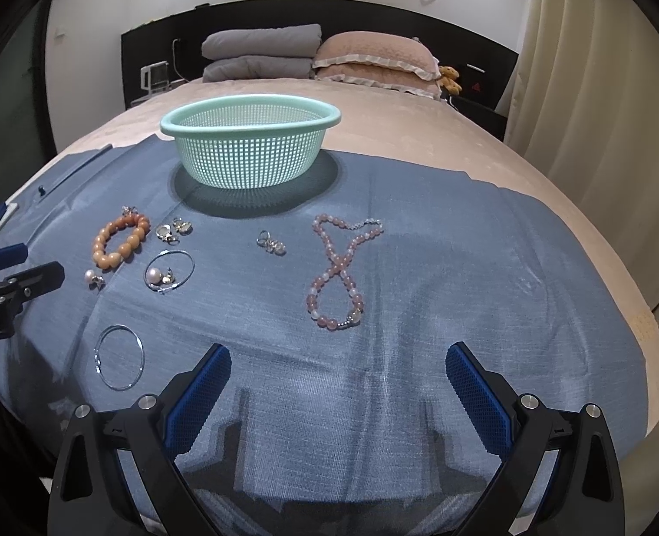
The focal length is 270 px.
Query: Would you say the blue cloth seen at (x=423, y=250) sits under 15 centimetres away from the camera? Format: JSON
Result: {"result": false}
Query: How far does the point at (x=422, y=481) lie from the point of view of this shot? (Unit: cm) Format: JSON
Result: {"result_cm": 10.4}
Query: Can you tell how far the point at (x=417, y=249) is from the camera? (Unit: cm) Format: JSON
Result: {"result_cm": 22.3}
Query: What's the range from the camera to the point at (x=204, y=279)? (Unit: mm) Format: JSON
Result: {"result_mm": 179}
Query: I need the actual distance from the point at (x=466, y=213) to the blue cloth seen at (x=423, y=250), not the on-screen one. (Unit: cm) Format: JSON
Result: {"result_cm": 10.5}
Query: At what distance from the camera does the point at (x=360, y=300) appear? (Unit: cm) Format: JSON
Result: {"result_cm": 18.0}
